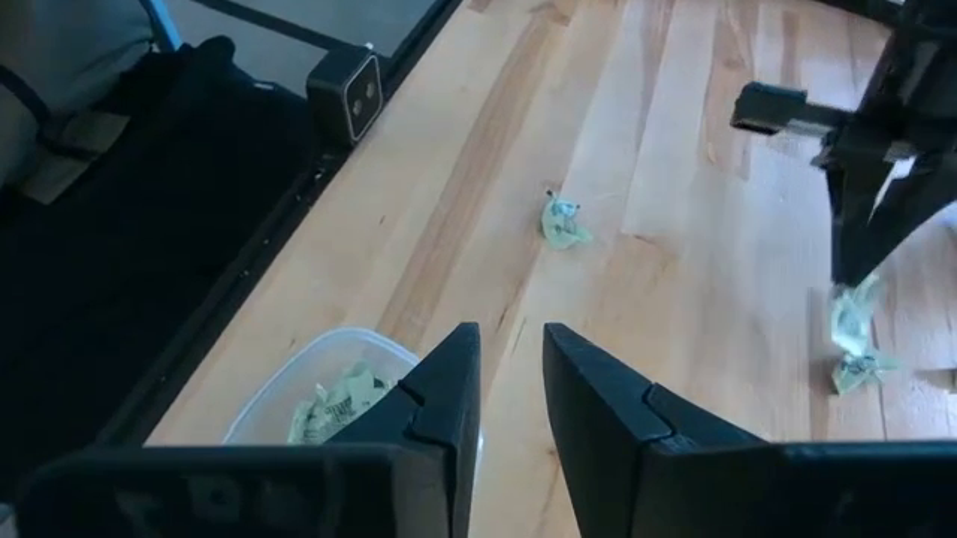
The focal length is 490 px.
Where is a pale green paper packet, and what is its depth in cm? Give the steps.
Position in the image: (562, 232)
Edge pixels: (542, 226), (575, 213)
Size in pixels = √((575 - 542)² + (226 - 213)²) = 35 px
Real size ≈ 2.4 cm
Depth = focal length × real size / size in pixels = 490 × 2.4 / 35 = 33.6 cm
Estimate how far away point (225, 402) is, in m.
0.236
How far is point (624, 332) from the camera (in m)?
0.288
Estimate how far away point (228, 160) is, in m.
0.499
